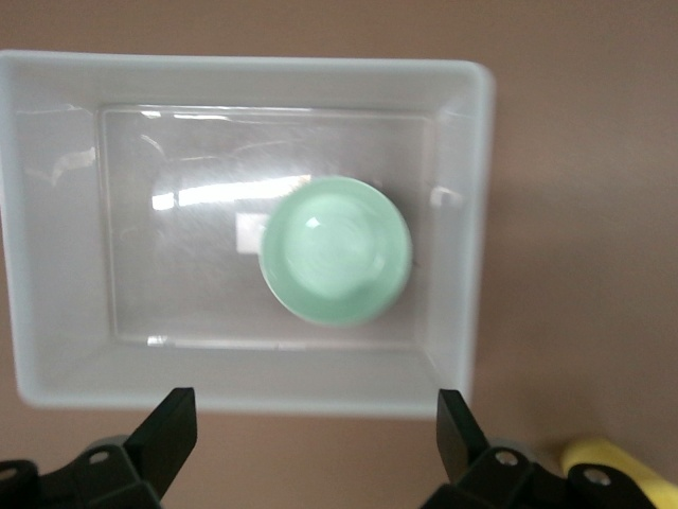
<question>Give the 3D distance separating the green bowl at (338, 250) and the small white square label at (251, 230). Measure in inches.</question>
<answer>3.2 inches</answer>
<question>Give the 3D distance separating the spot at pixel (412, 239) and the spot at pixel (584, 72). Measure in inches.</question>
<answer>8.1 inches</answer>
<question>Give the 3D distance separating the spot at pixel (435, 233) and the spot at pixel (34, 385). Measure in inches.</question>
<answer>13.3 inches</answer>
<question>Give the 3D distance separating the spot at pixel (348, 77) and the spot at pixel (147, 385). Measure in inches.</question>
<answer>10.7 inches</answer>
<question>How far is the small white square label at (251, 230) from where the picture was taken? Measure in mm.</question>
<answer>371 millimetres</answer>
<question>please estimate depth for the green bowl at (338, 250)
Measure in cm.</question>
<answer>37.4 centimetres</answer>
